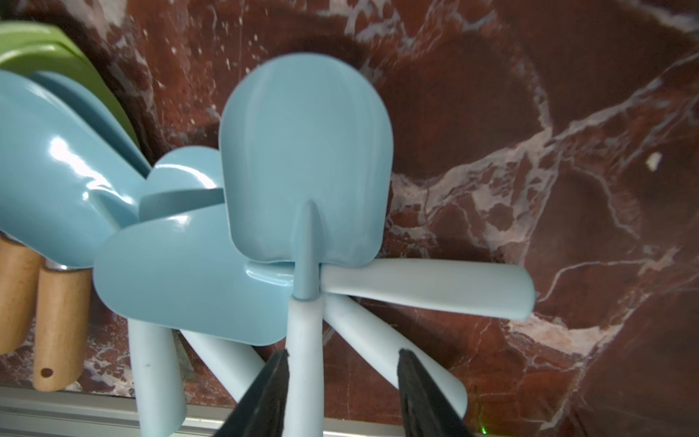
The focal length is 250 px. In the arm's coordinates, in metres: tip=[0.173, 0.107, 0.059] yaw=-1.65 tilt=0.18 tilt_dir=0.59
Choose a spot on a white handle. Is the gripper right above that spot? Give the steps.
White handle: at (377, 342)
Spot straight below the gripper: (351, 300)
Offset right in the image: about 0.014 m
Offset up in the image: about -0.019 m
Image right, in the arm's axes = (cos(yaw), sin(yaw)) = (cos(-1.65), sin(-1.65)) = (-0.079, -0.997)
Image up, in the arm's axes = (-sin(yaw), cos(yaw)) = (0.997, -0.079)
Move = offset right * image right + offset up * image up = 0.014 * (-0.079, -0.997) + (-0.019) * (0.997, -0.079) = (-0.020, -0.012) m
Target = tip + move = (0.173, 0.107) + (-0.020, -0.012) = (0.153, 0.095) m
Distance to move = sqrt((-0.020)^2 + (-0.012)^2) = 0.023 m
Lined up (within 0.02 m)? 0.023 >= 0.02, so no
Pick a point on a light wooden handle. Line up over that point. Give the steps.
Light wooden handle: at (64, 287)
Spot straight below the gripper: (351, 300)
Offset right in the image: about -0.173 m
Offset up in the image: about -0.006 m (measured in the arm's xy plane; from this camera angle, the point appears above the landing spot)
Image right, in the arm's axes = (cos(yaw), sin(yaw)) = (cos(-1.65), sin(-1.65)) = (-0.079, -0.997)
Image up, in the arm's axes = (-sin(yaw), cos(yaw)) = (0.997, -0.079)
Move = offset right * image right + offset up * image up = -0.173 * (-0.079, -0.997) + (-0.006) * (0.997, -0.079) = (0.008, 0.173) m
Target = tip + move = (0.173, 0.107) + (0.008, 0.173) = (0.181, 0.280) m
Distance to move = sqrt(0.008^2 + 0.173^2) = 0.173 m
Lined up already (within 0.02 m)? 0.173 >= 0.02, so no
